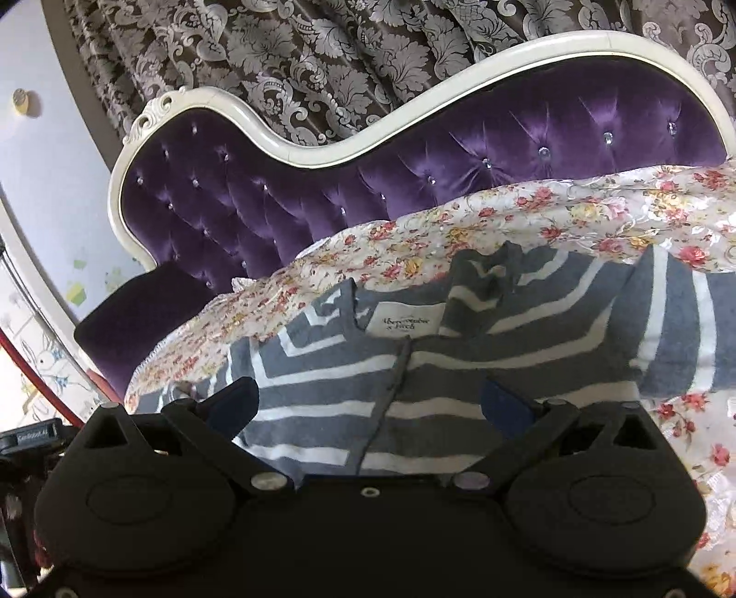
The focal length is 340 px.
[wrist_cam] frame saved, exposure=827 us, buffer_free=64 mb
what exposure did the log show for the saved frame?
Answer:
827 us
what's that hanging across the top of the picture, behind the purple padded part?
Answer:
it's a dark curtain with a silvery leafy pattern.
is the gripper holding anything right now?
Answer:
no, it looks empty
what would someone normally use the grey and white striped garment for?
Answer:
it's worn on the upper body to keep warm.
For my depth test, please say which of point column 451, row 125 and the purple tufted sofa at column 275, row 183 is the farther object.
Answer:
the purple tufted sofa at column 275, row 183
